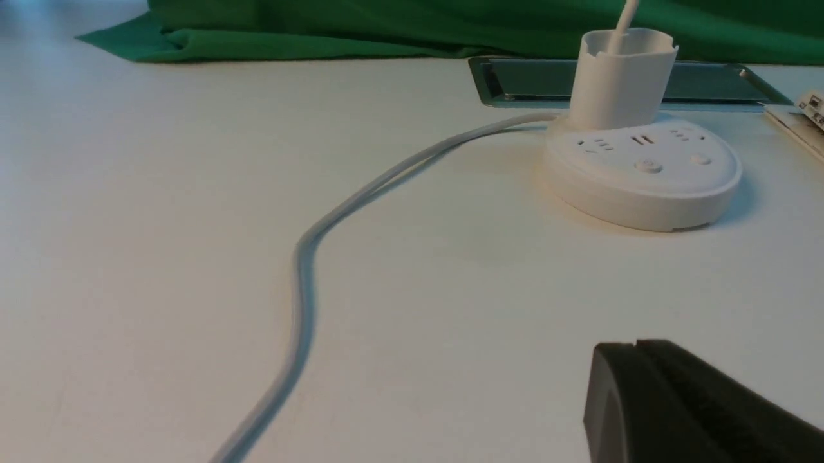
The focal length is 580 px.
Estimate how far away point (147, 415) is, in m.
0.265
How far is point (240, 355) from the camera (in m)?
0.295
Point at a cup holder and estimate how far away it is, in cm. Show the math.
Pixel: (620, 78)
Opposite edges: (578, 59), (669, 78)
Span in pixels = √((669 - 578)² + (78 - 59)²) = 93 px
True span ≈ 6.6 cm
Depth = focal length × true span / span in pixels = 580 × 6.6 / 93 = 41.2 cm
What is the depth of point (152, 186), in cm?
41.2
